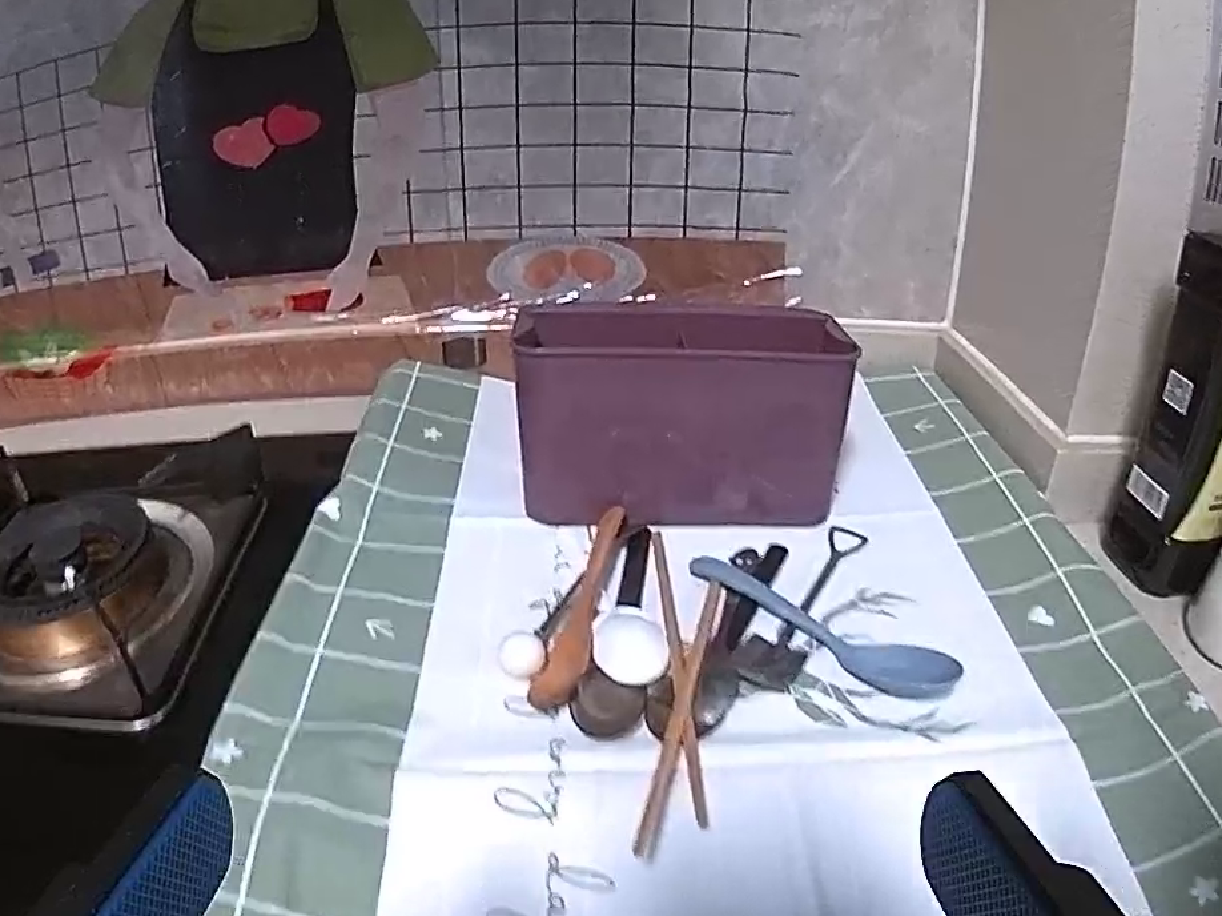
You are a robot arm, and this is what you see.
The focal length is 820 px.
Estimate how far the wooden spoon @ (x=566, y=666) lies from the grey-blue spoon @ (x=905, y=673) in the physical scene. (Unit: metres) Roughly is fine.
Around 0.16 m.
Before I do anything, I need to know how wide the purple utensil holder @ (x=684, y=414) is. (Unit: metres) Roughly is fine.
Just about 0.18 m.
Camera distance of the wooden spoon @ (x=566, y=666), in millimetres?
367 mm.
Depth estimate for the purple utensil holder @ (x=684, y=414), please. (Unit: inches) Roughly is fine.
Looks like 17 in.
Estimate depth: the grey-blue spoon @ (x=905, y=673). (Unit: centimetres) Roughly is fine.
Approximately 36 cm.
